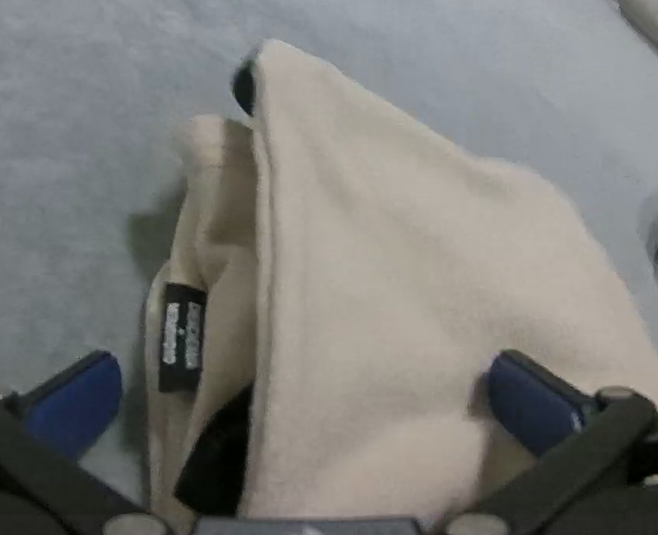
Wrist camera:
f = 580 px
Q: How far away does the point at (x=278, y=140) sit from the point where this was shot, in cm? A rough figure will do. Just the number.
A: 13
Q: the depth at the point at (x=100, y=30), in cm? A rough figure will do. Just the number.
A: 23
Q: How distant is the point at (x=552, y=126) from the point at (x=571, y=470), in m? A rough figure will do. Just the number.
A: 0.39
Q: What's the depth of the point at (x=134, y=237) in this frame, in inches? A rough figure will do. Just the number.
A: 7
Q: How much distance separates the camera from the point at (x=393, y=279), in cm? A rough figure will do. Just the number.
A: 14
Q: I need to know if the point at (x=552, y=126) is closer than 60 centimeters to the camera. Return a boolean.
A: True
